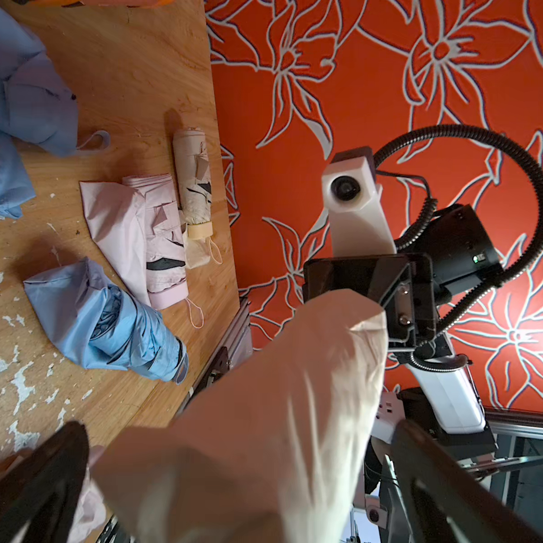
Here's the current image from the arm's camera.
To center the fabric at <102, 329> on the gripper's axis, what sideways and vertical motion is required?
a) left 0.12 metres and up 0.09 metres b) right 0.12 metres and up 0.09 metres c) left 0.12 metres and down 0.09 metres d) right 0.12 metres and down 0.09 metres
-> c
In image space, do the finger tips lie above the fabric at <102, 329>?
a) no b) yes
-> a
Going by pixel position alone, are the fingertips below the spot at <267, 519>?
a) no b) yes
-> a
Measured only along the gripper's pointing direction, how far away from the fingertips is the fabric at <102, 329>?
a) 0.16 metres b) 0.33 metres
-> a
